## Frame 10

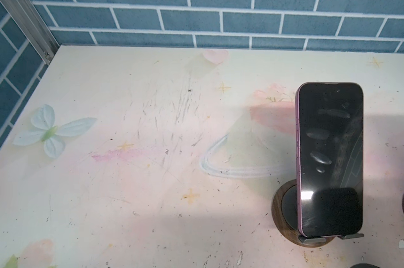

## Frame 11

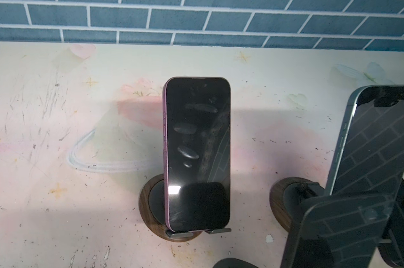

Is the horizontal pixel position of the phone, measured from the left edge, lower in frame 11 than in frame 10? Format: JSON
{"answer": "yes"}
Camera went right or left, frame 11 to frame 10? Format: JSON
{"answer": "left"}
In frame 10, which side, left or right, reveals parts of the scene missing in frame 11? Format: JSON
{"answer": "left"}
